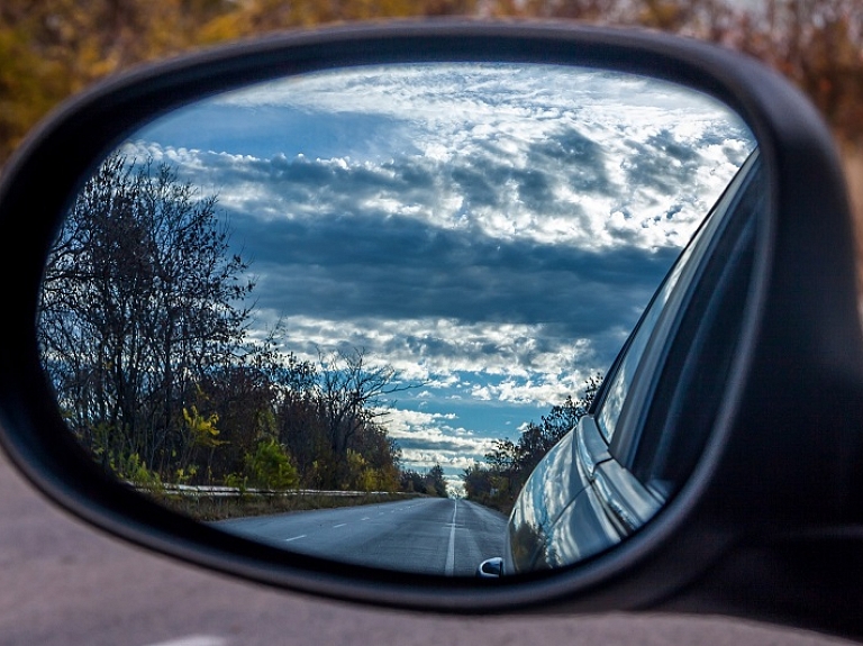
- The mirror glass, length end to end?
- 0.170 meters
